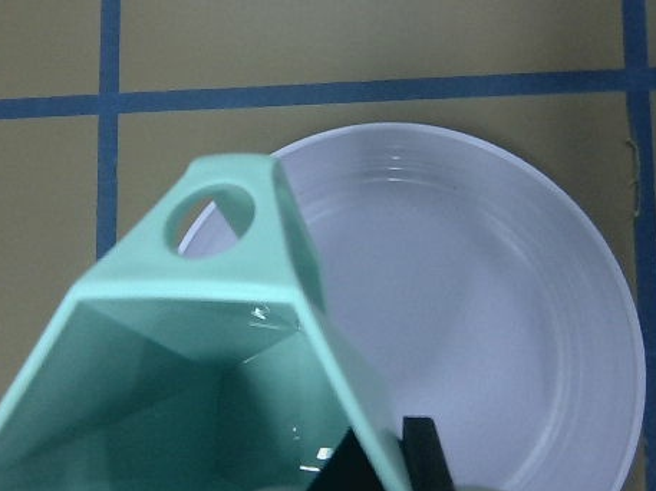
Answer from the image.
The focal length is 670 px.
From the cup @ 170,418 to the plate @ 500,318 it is 15 cm.
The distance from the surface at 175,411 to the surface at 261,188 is 7 cm.
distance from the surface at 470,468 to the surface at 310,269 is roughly 11 cm
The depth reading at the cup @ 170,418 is 19 cm.
